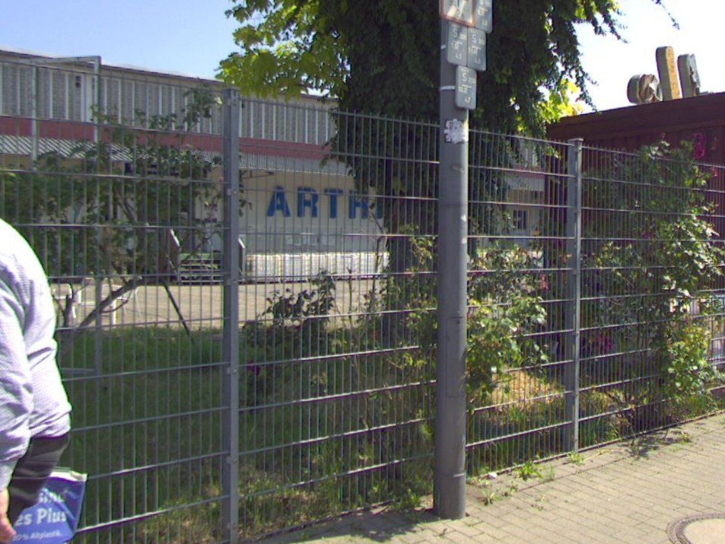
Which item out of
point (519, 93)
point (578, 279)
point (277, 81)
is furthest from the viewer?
point (277, 81)

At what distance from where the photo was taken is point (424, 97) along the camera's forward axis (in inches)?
306

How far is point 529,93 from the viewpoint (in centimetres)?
759

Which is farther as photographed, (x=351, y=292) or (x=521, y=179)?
(x=521, y=179)

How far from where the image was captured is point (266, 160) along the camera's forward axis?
32940 millimetres

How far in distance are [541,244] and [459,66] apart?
222 centimetres

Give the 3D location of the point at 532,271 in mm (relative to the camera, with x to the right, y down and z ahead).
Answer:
(1123, -7, 4937)

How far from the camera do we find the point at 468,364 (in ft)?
24.5

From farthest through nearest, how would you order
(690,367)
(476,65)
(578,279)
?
(690,367)
(578,279)
(476,65)

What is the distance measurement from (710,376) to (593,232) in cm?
232

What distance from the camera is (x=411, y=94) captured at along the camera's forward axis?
7.74 m

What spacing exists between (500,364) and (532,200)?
11.0ft

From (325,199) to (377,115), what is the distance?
55 centimetres

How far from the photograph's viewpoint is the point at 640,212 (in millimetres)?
5566

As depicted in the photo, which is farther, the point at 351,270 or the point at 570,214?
the point at 570,214

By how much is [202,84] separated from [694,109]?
21.2 feet

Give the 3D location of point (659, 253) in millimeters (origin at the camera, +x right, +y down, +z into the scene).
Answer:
(2572, -154, 6375)

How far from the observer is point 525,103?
7.55 metres

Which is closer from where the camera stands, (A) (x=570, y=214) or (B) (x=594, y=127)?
(A) (x=570, y=214)

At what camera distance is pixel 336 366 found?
7.49 meters

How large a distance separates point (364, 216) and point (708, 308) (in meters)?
3.58

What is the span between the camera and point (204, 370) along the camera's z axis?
792 cm

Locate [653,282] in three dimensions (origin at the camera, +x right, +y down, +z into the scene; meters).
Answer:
(2.22, 0.08, 5.64)
